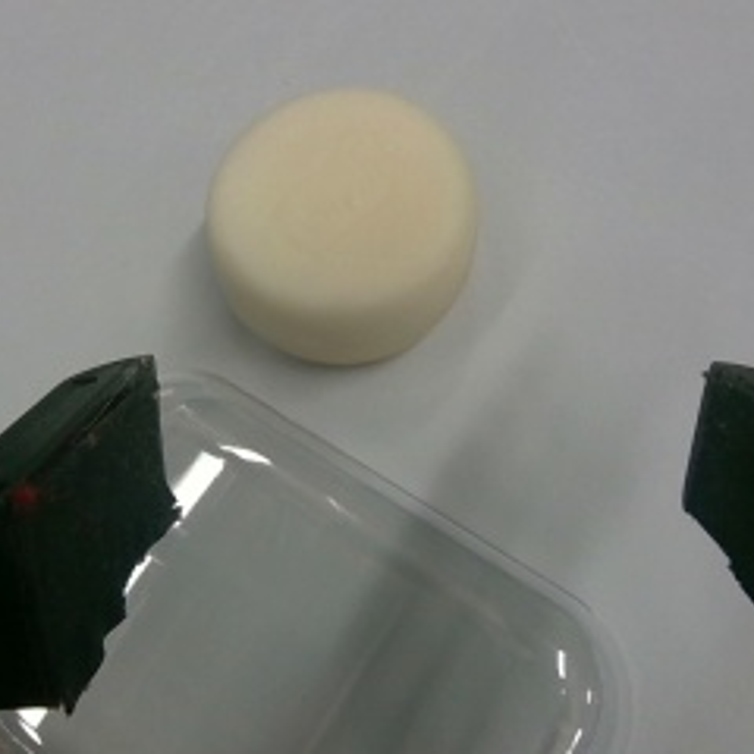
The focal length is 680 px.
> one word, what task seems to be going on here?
Grasping
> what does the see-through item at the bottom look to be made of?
Clear plastic
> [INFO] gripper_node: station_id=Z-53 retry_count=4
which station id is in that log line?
Z-53
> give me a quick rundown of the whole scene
A cream-coloured round object with a flat top sits on a plain pale surface. Below it is a transparent tray or lid with rounded corners, partly out of frame. Two dark, rough-edged gripper fingers come in from the left and right, open.
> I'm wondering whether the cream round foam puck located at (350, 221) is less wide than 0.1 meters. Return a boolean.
true
